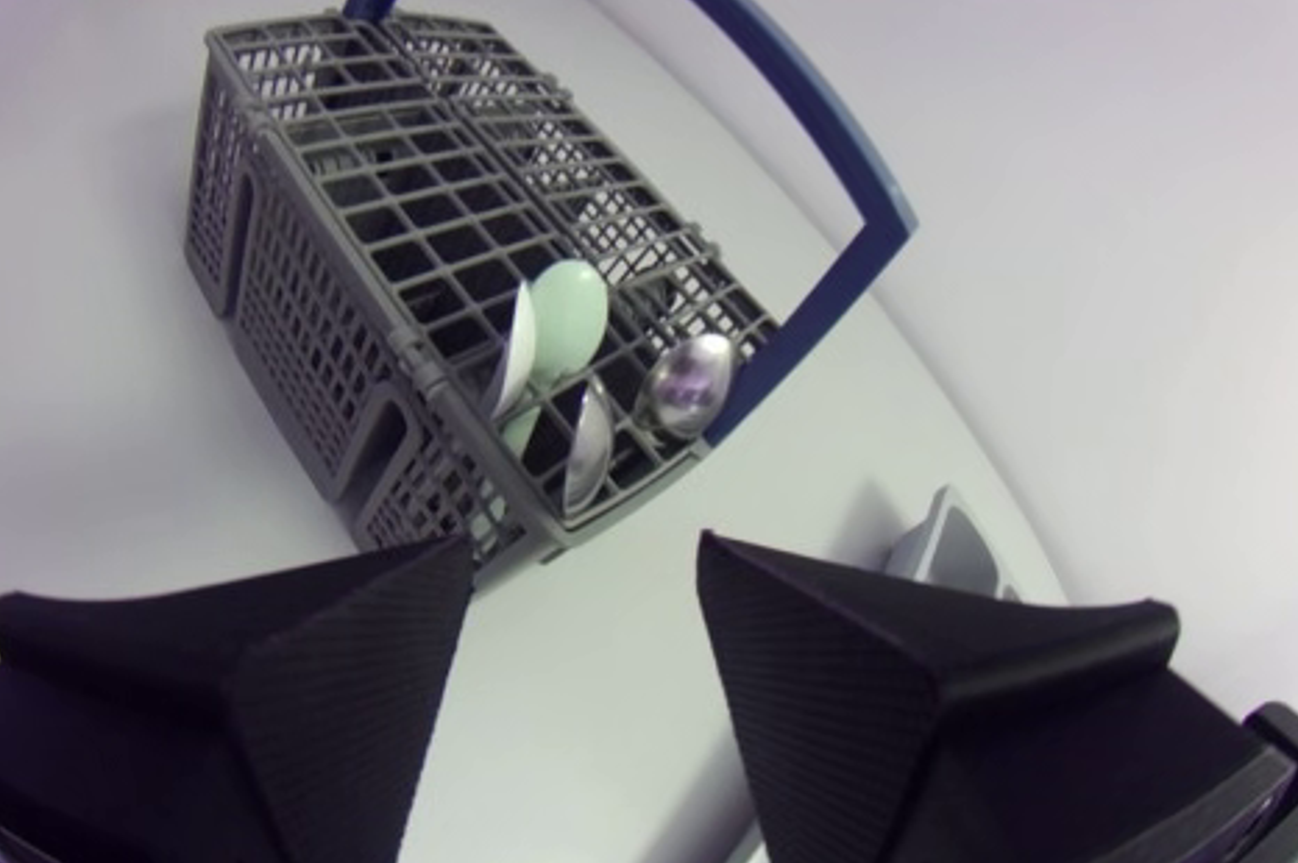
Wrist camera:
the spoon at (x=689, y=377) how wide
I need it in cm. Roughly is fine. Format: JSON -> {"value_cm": 2}
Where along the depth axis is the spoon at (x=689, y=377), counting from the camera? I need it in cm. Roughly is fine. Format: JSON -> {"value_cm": 17}
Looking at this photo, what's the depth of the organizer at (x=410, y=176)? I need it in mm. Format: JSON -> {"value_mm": 191}
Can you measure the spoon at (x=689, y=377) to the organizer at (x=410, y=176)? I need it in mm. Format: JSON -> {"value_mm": 109}
